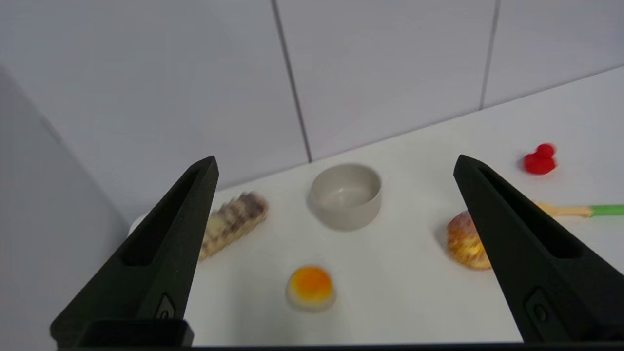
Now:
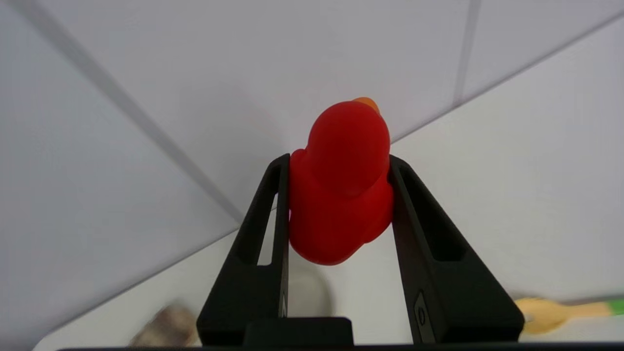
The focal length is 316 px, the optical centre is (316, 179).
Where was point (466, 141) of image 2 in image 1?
[487, 125]
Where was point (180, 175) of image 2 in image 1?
[284, 94]
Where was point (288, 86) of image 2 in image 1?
[367, 46]
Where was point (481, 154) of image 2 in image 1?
[498, 133]
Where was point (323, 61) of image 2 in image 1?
[392, 35]
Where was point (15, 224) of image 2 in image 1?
[181, 96]
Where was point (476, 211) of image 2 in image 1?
[492, 161]
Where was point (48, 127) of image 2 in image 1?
[233, 30]
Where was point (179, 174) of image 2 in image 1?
[284, 93]
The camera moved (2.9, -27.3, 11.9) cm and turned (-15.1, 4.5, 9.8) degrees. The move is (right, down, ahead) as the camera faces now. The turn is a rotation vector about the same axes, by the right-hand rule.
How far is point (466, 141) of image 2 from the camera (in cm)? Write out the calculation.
Match in image 1: (487, 125)
Lens distortion: small
Corrected for the turn = (487, 125) rotated by (15.1, -4.5, -9.8) degrees = (451, 8)
Parallax in y = 8 - 141 = -133 px
Pixels from centre = 8 - 179 = -171 px
Depth = (focal length * move down - pixels from centre * move ahead) / parallax = (316 * (-27.3) - (-171) * 11.9) / (-133) = (-8626.8 - (-2034.9)) / (-133) = -6591.9 / (-133) = 49.6 cm
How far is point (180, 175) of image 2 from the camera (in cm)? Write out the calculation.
Match in image 1: (284, 94)
Lens distortion: small
Corrected for the turn = (284, 94) rotated by (15.1, -4.5, -9.8) degrees = (230, 4)
Parallax in y = 4 - 175 = -171 px
Pixels from centre = 4 - 179 = -175 px
Depth = (focal length * move down - pixels from centre * move ahead) / parallax = (316 * (-27.3) - (-175) * 11.9) / (-171) = (-8626.8 - (-2082.5)) / (-171) = -6544.3 / (-171) = 38.3 cm
